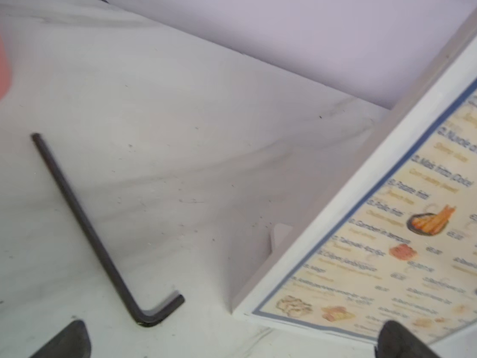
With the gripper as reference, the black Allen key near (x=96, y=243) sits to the left.
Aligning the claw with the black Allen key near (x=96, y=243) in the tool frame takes 5 in left and 3 in down.
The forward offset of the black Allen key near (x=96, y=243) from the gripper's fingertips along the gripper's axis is 5 in.
